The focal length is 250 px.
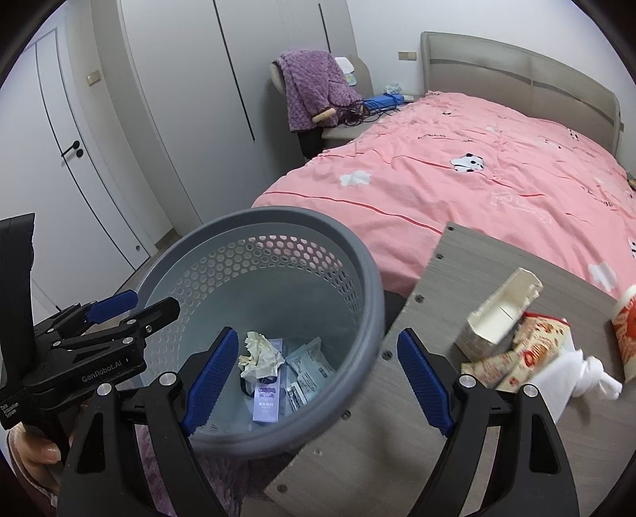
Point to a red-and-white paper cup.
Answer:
[624, 338]

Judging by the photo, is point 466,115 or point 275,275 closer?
point 275,275

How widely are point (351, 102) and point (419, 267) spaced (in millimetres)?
1161

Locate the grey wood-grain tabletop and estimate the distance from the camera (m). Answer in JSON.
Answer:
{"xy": [472, 278], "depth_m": 0.194}

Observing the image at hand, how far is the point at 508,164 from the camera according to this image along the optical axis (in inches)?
18.34

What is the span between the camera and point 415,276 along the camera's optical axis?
0.341 meters

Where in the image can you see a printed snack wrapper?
[528, 350]

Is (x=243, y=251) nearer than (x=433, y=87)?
Yes

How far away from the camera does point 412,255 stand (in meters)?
0.352

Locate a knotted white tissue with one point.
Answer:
[580, 377]

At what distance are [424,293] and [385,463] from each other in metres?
0.141

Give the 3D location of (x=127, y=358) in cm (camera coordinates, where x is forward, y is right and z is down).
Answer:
(9.3, -10.2, 4.9)

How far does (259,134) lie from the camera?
4.119ft

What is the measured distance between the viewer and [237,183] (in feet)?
4.195

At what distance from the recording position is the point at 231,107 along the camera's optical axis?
1037 mm

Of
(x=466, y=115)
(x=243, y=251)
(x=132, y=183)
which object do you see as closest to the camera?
(x=243, y=251)

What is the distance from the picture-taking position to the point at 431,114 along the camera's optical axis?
884mm

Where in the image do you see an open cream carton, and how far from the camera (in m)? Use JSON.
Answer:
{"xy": [498, 313], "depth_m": 0.131}

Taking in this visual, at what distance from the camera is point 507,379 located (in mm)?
95

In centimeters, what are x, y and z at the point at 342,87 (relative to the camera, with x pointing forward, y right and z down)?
(105.3, 12.7, -95.8)

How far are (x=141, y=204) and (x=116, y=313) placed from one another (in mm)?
1564

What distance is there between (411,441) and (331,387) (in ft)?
0.223
